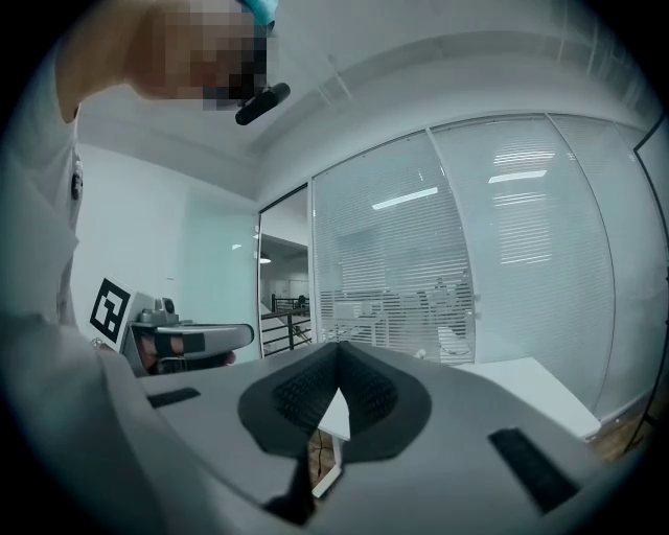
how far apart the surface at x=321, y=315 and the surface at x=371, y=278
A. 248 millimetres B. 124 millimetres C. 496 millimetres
C
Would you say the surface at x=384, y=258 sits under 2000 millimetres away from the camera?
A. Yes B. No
A
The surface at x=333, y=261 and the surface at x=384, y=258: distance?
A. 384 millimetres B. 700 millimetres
A
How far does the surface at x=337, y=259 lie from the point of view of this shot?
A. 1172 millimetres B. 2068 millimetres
A
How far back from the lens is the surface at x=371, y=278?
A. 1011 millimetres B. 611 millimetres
A
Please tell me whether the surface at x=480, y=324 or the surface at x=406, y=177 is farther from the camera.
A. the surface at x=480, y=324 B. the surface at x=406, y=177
B
